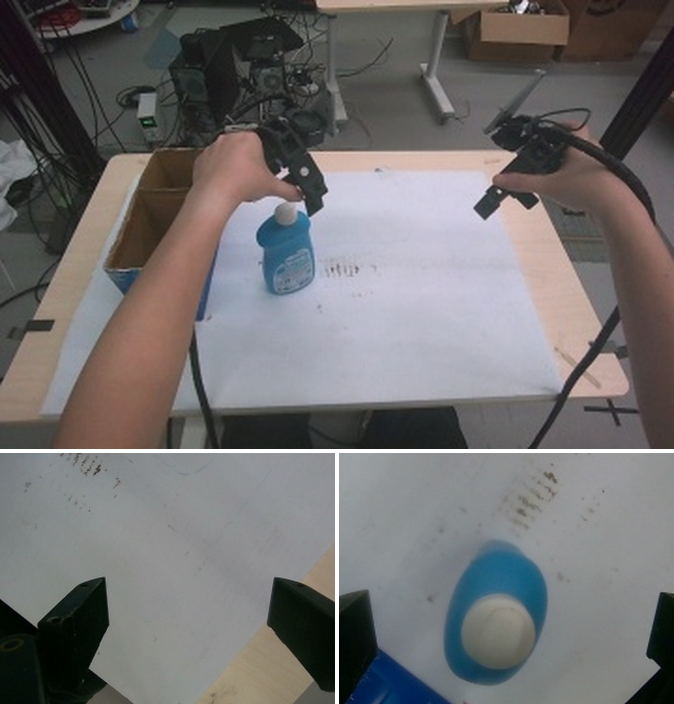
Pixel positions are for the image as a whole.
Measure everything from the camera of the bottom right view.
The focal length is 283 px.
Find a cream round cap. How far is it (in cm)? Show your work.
Position in the image: (497, 623)
Edges: (498, 594), (498, 669)
Apparent span = 669 - 594 = 75 px
Actual span ≈ 3.3 cm
Distance from the camera = focal length × actual span / apparent span = 283 × 3.3 / 75 = 12.5 cm
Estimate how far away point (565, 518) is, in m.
0.29
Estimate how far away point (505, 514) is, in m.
0.29
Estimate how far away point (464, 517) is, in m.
0.30
